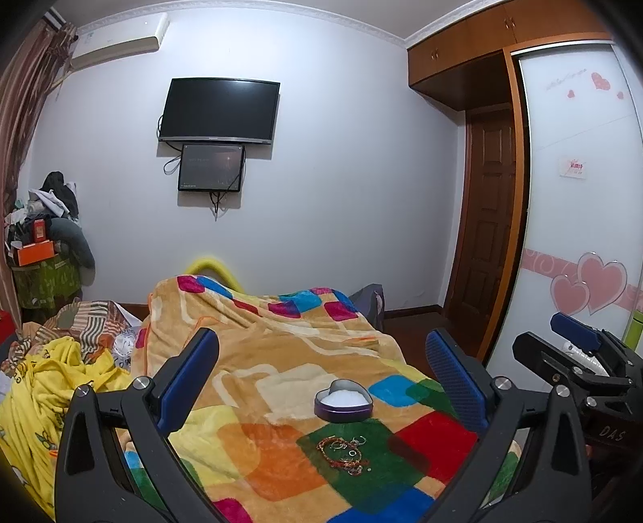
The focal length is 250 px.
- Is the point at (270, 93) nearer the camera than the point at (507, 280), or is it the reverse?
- the point at (507, 280)
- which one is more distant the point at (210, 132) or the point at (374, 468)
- the point at (210, 132)
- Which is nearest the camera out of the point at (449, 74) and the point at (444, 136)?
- the point at (449, 74)
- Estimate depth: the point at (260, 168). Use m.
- approx. 1.47 m
